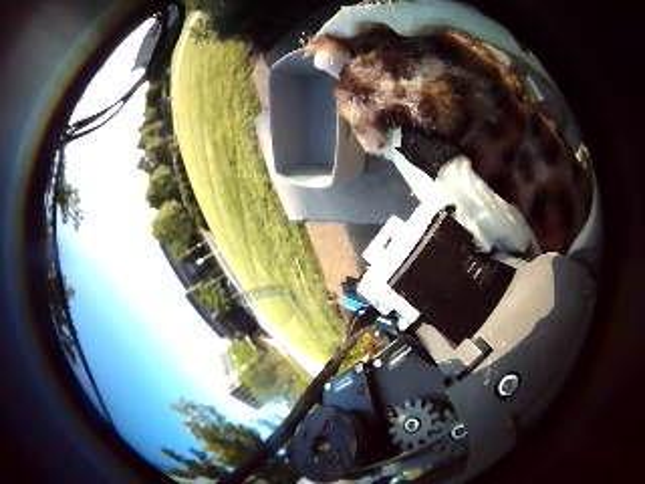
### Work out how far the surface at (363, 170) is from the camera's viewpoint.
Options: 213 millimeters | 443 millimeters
443 millimeters

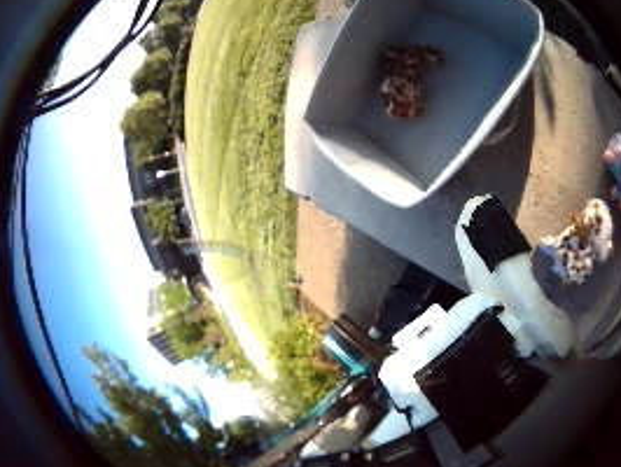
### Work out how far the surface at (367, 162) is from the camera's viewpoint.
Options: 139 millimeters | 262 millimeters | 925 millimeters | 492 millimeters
262 millimeters

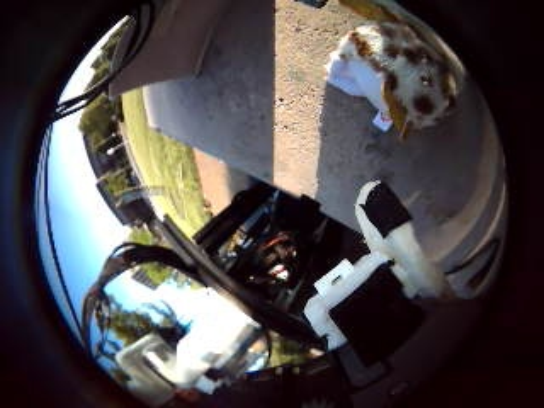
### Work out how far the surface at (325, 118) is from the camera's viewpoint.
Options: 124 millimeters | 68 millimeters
124 millimeters

